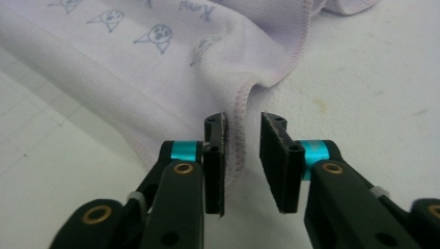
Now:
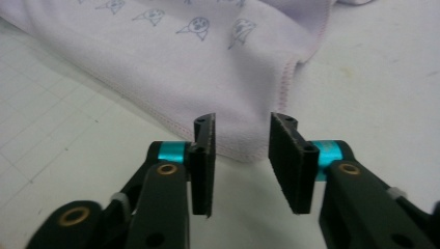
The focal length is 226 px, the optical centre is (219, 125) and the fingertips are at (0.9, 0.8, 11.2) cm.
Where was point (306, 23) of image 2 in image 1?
[282, 38]
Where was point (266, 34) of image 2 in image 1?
[228, 52]
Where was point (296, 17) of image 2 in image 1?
[270, 30]
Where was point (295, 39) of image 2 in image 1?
[264, 59]
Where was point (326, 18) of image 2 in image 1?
[304, 34]
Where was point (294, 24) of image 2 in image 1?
[267, 39]
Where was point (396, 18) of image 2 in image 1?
[389, 34]
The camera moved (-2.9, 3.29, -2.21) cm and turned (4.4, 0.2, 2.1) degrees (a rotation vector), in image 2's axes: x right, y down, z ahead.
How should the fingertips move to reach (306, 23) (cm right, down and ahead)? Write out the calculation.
In image 1: (282, 38)
Lens distortion: small
With the camera's turn undone = (282, 38) rotated by (-4.4, -0.2, -2.1) degrees = (277, 55)
Parallax in y = 55 - 23 = 32 px
Pixels from centre = 55 - 125 = -70 px
Depth = (focal length · move down - pixels from centre · move ahead) / parallax = (226 · 3.29 - (-70) · (-2.21)) / 32 = (743.54 - 154.7) / 32 = 588.84 / 32 = 18.4 cm
Right of the camera ≈ 7.2 cm
Down from the camera ≈ -8.4 cm
Offset = (right, down, depth) - fingertips = (7.2, -8.4, 18.4) - (0.9, 0.8, 11.2) = (6.3, -9.2, 7.2) cm
Would closing now pinch that exact spot? no
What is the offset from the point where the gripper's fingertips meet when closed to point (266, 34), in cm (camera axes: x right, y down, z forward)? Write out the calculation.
In image 1: (228, 52)
Lens distortion: small
With the camera's turn undone = (228, 52) rotated by (-4.4, -0.2, -2.1) degrees = (225, 70)
Parallax in x = 225 - 266 = -41 px
Pixels from centre = 225 - 219 = 6 px
Depth = (focal length · move right - pixels from centre · move ahead) / parallax = (226 · (-2.9) - 6 · (-2.21)) / (-41) = (-655.4 - (-13.26)) / (-41) = -642.14 / (-41) = 15.7 cm
Right of the camera = (x - centre x) · depth / focal length = (266 - 219) · 15.7 / 226 = 3.3 cm
Down from the camera = (y - centre y) · depth / focal length = (34 - 125) · 15.7 / 226 = -6.3 cm
Offset = (right, down, depth) - fingertips = (3.3, -6.3, 15.7) - (0.9, 0.8, 11.2) = (2.4, -7.1, 4.5) cm
Would closing now pinch that exact spot? no
